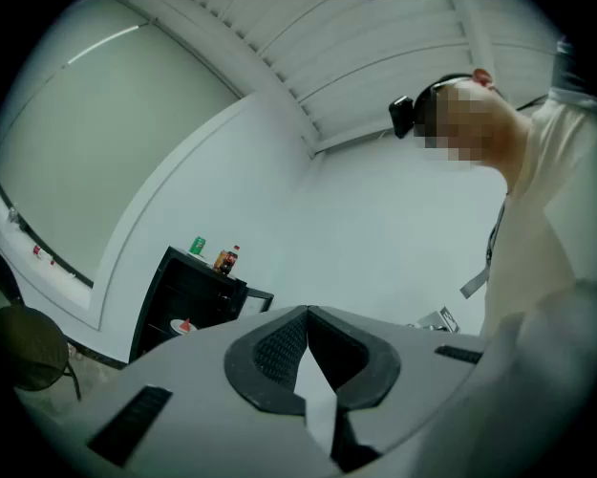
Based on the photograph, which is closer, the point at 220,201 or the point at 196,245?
the point at 196,245

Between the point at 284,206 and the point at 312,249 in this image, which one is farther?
the point at 284,206

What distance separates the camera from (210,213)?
92.1 centimetres

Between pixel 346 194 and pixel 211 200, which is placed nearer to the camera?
pixel 211 200

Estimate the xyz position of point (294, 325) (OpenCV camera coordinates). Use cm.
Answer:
(-0.3, 6.0, 9.2)

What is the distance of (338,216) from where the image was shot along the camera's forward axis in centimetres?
104.2

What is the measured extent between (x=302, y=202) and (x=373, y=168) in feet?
2.366

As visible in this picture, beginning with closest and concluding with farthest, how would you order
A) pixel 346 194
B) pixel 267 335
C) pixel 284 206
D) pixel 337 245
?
pixel 267 335 < pixel 337 245 < pixel 346 194 < pixel 284 206

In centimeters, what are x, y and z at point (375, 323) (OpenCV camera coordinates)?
(4.7, 5.2, 7.4)

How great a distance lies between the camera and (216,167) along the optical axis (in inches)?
36.36

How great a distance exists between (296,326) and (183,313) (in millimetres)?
963

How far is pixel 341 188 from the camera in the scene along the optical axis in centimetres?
118.2

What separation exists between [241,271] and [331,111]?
6.297 feet

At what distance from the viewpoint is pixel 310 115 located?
1435mm

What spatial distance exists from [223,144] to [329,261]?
3.841ft

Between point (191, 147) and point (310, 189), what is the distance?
3.592ft

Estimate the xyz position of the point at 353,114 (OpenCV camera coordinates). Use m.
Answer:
(0.603, -1.389, 1.237)

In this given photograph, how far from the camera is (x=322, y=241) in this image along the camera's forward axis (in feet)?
3.299

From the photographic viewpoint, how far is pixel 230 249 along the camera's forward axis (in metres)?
1.034

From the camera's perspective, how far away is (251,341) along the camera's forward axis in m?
0.062

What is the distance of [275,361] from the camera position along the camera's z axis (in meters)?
0.071

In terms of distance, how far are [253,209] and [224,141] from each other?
0.600m

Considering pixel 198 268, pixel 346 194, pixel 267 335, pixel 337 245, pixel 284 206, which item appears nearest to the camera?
pixel 267 335
